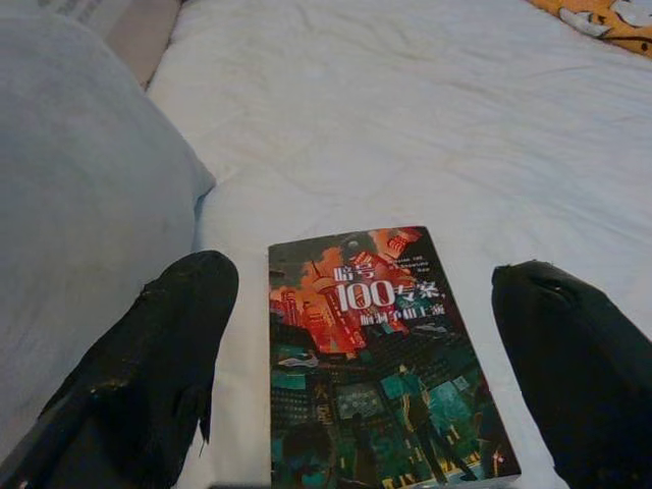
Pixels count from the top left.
[request] How far is the surface at x=567, y=167 from where the picture was taken?
[reply] 17.2in
[request] Determine whether the surface at x=46, y=370 is positioned at a distance of less than 3in from the camera.
[reply] no
[request] i need the depth for the surface at x=208, y=30
[reply] 27.9in
[request] Which sits closer to the camera, the surface at x=39, y=223 or the surface at x=177, y=293, in this frame?
[reply] the surface at x=177, y=293
[request] Which one is more in the foreground, the surface at x=414, y=226 or the surface at x=411, y=323?
[reply] the surface at x=411, y=323
[request] Find the real distance, not the image one, between the surface at x=414, y=226 and the surface at x=208, y=30.
[reply] 22.6in
[request] Q: distance between the surface at x=46, y=370 and the surface at x=39, y=223?
[reply] 2.5in
[request] Measure the surface at x=567, y=167 to the surface at x=177, y=293, straight line.
[reply] 18.5in
